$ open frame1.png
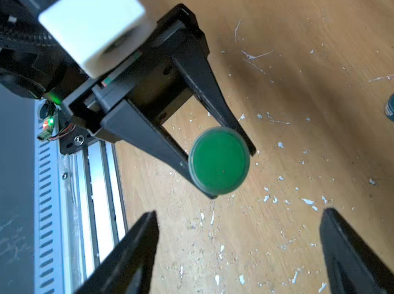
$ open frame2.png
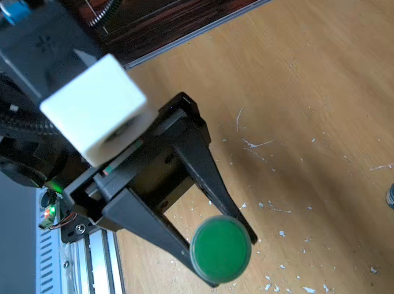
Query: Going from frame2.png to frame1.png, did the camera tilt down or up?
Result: Down.
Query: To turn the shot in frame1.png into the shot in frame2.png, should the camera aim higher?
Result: Yes.
